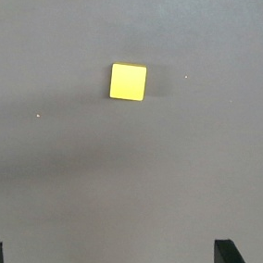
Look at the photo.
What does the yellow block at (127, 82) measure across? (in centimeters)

5.3 cm

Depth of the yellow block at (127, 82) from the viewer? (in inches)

20.5 in

